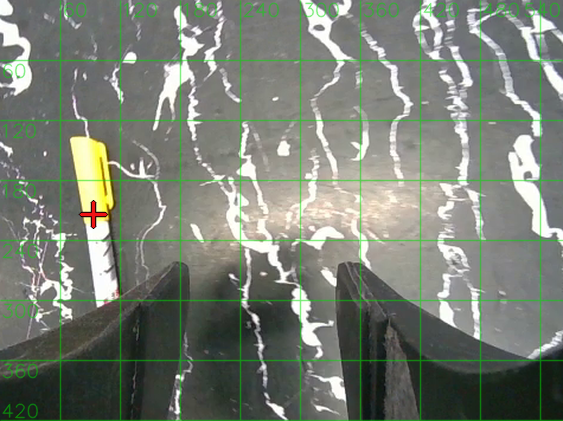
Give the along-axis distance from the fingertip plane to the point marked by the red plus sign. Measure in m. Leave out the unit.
0.060
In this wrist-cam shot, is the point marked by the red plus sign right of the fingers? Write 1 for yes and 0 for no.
0
